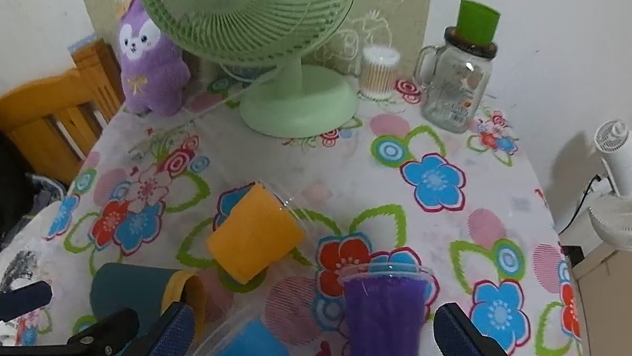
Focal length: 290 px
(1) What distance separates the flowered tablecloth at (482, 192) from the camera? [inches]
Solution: Roughly 12.7 in.
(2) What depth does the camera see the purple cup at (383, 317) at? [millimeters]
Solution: The purple cup at (383, 317) sits about 192 mm away.
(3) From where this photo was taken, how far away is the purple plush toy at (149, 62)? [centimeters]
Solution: That's 34.7 cm.
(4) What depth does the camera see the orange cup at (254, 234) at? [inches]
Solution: 9.3 in from the camera.
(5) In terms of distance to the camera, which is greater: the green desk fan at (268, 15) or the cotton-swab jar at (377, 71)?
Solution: The cotton-swab jar sits farther back.
